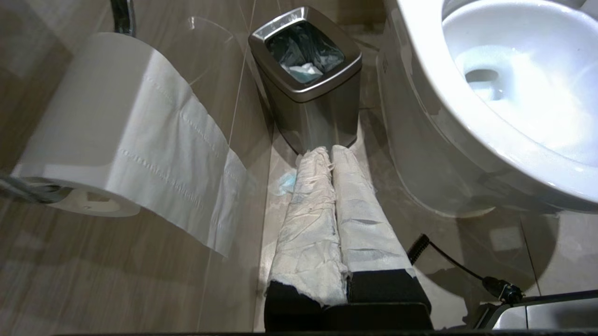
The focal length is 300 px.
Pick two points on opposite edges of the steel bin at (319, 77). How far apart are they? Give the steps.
Actual span ≈ 21.6 cm
Endpoints: (268, 96), (361, 63)
Span in the image = √((361 − 268)² + (96 − 63)²) = 99 px
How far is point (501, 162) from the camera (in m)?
0.338
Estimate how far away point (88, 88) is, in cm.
17.2
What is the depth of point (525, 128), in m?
0.517
